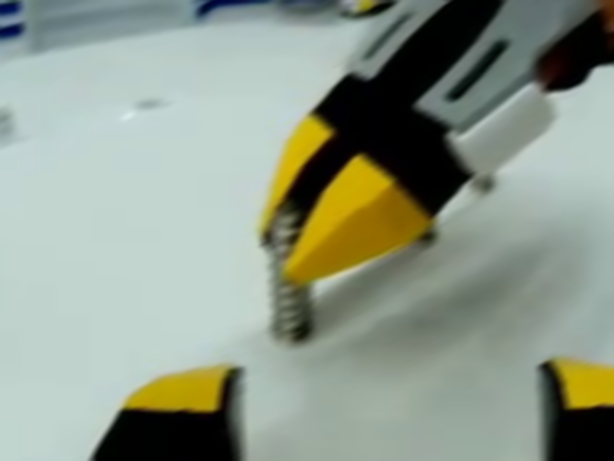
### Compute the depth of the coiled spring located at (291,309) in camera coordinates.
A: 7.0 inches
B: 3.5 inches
A

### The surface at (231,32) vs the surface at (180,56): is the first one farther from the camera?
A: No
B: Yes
B

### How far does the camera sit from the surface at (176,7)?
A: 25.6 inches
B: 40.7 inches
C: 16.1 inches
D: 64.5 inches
B

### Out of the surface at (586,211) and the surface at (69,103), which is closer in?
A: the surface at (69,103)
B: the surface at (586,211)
B

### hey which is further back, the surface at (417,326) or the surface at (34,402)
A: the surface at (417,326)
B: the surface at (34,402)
A

